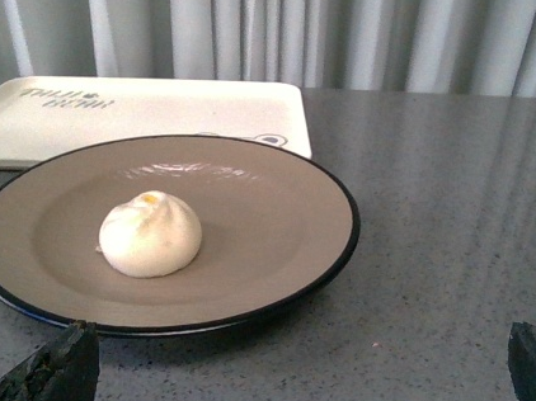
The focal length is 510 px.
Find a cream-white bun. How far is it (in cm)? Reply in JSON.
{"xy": [151, 235], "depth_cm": 27.4}
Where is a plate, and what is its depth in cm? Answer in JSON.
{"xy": [278, 216], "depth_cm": 33.9}
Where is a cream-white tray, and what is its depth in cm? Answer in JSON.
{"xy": [29, 121], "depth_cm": 58.4}
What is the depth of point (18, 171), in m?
0.46
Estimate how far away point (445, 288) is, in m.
0.32
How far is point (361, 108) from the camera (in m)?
0.65
